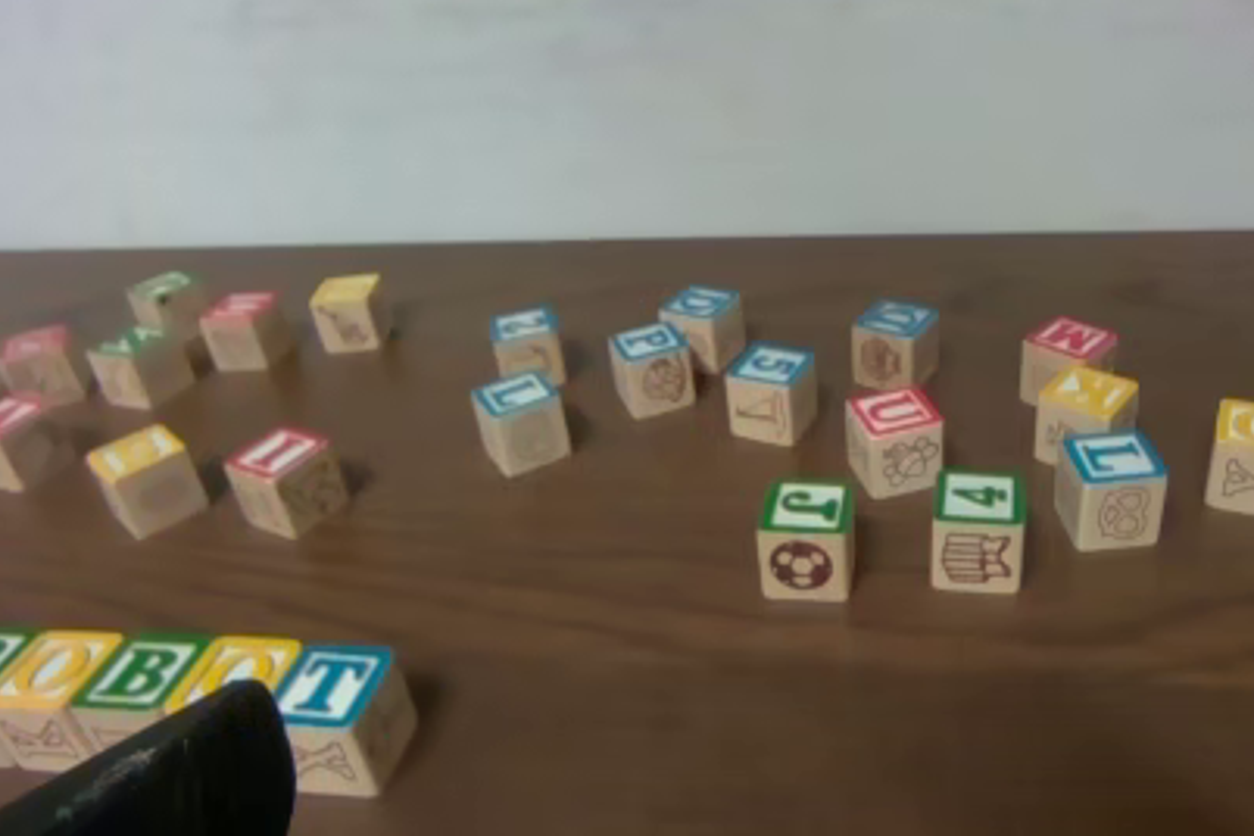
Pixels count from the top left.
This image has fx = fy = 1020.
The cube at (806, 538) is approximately 0.03 meters in width.
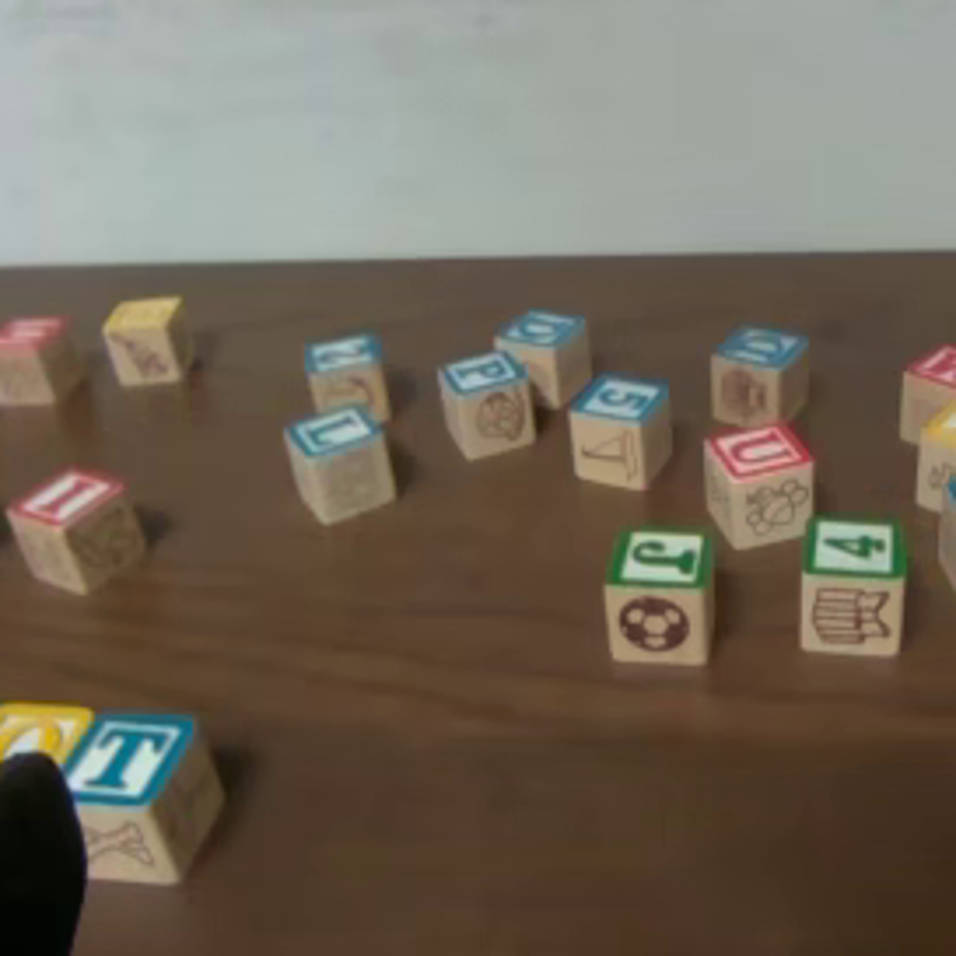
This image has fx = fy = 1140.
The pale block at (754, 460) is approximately 0.04 meters in width.
